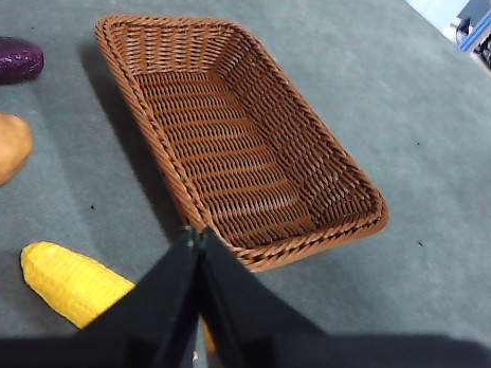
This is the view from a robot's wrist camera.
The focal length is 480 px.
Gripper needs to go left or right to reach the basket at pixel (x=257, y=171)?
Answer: right
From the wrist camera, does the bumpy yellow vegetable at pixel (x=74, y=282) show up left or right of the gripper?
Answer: left
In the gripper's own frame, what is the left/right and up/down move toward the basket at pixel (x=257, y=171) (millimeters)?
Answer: right 59 mm and down 123 mm
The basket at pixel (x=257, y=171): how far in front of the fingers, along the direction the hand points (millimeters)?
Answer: 342 mm
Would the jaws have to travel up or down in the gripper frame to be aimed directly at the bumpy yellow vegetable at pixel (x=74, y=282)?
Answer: down
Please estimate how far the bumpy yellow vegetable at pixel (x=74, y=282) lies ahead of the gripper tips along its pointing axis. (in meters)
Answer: 0.152 m
